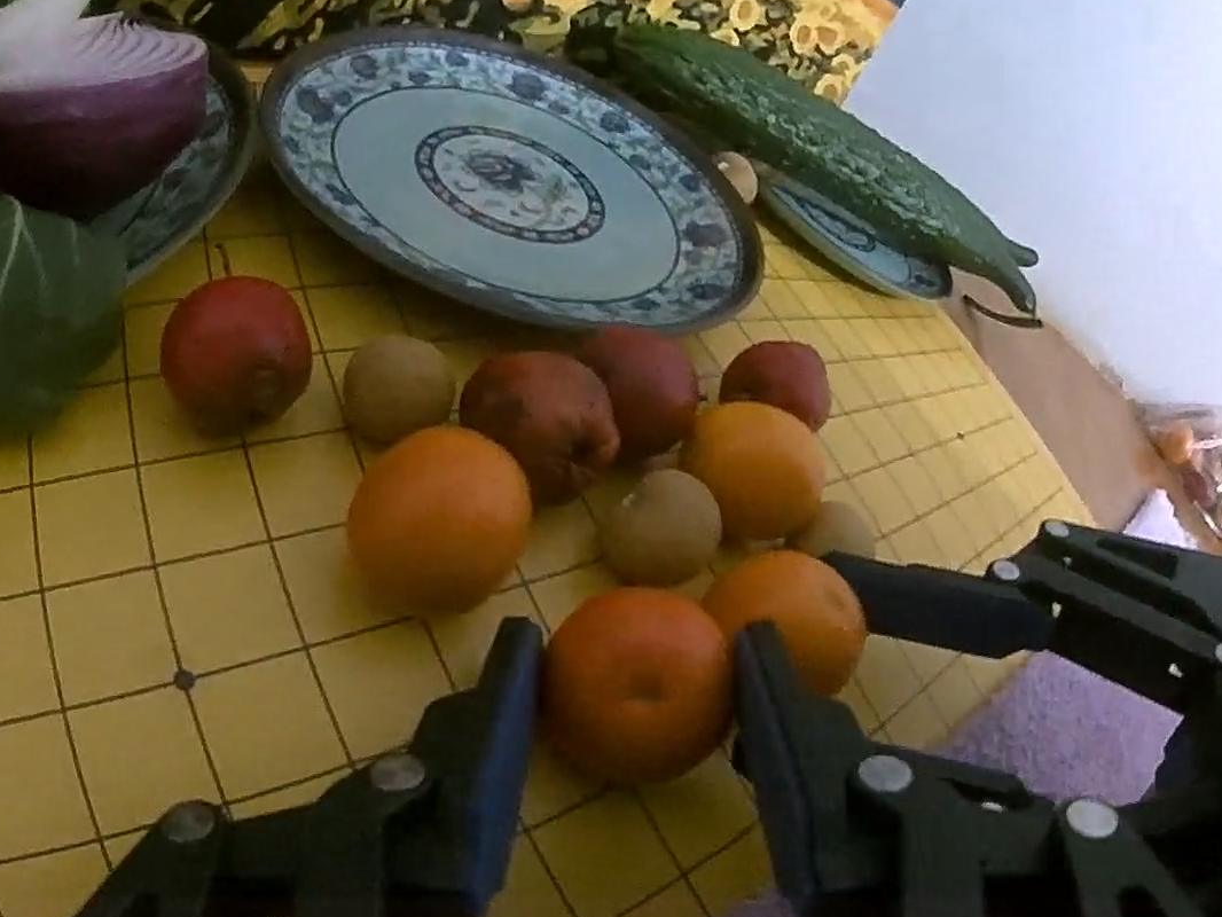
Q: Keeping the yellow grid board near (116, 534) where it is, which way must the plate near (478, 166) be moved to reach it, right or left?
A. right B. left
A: B.
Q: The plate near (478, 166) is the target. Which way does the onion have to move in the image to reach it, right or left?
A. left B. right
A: B.
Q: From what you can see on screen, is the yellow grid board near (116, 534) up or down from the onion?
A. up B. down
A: B.
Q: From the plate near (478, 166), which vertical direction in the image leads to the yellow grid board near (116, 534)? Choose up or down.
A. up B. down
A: B.
